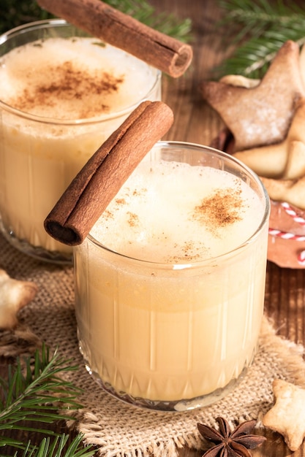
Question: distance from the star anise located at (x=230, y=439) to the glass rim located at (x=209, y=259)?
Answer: ~8.4cm

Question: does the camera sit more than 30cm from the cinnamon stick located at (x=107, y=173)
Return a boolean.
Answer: true

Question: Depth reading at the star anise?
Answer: ~51.7cm

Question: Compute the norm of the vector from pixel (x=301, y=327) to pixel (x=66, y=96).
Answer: ~15.7cm

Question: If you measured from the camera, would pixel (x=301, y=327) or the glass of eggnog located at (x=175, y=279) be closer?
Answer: the glass of eggnog located at (x=175, y=279)

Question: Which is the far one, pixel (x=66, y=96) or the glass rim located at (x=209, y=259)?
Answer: pixel (x=66, y=96)

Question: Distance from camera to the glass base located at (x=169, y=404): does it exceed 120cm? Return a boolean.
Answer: false

